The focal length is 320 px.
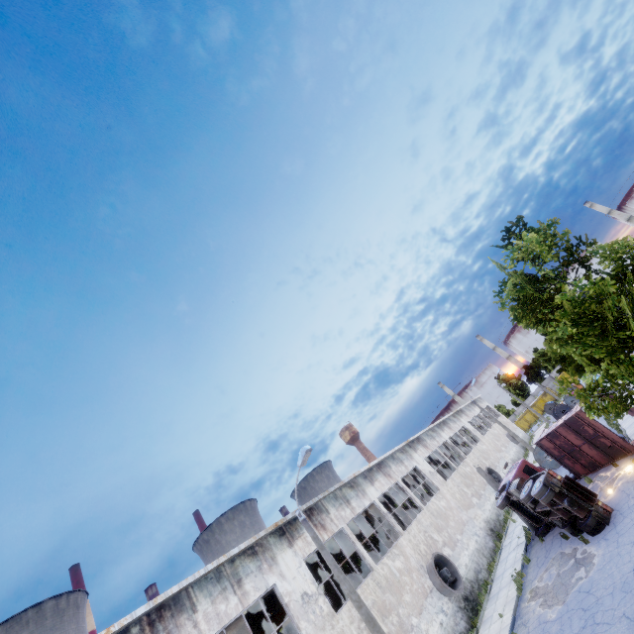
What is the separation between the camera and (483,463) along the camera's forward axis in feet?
119

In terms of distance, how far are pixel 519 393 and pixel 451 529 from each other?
205ft

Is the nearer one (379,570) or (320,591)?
(320,591)

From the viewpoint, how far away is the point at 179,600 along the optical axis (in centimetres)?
1234

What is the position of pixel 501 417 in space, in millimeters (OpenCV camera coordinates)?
(32018, 17425, 54938)

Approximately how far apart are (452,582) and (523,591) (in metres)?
4.79

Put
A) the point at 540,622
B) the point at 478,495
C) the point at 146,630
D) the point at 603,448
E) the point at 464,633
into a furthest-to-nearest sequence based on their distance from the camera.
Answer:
the point at 478,495
the point at 603,448
the point at 464,633
the point at 540,622
the point at 146,630

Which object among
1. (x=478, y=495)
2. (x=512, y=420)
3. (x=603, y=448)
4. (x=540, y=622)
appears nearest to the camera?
(x=540, y=622)

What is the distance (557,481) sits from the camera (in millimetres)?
15750

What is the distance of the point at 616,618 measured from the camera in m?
10.1

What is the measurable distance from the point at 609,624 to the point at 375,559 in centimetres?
3665

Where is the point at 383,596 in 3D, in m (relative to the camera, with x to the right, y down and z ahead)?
(3.52, 14.73, 16.69)

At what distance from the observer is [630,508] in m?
14.1

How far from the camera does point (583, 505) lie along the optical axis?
15273mm

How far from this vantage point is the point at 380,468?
25.8 m

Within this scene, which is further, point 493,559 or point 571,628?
point 493,559

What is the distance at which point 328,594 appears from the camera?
110 feet

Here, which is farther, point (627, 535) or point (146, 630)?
point (627, 535)

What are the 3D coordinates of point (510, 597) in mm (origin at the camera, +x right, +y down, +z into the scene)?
(10357, 15019, 16953)

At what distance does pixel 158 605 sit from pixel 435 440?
30.0 meters

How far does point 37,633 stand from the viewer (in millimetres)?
64750

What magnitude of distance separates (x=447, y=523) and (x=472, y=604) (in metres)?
5.38

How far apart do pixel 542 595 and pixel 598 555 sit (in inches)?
133
